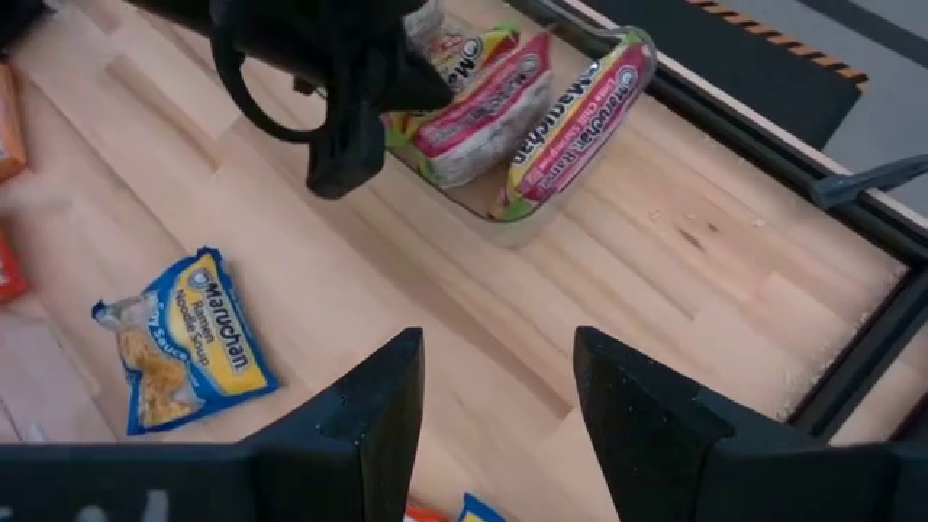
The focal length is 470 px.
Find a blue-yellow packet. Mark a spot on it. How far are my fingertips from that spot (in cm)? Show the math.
Where the fingertips would meet: at (504, 344), depth ≈ 10.9 cm
Blue-yellow packet: at (195, 367), depth ≈ 37.4 cm
Ahead = object depth - fingertip depth = 37.4 - 10.9 = 26.5 cm
Right of the fingertips ≈ -22.2 cm
Down from the fingertips ≈ 6.4 cm
Straight-line distance = √(ahead² + right² + down²) = √(26.5² + (-22.2)² + 6.4²) = 35.2 cm
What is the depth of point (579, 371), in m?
0.10
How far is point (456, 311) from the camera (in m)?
0.40
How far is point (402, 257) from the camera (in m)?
0.41
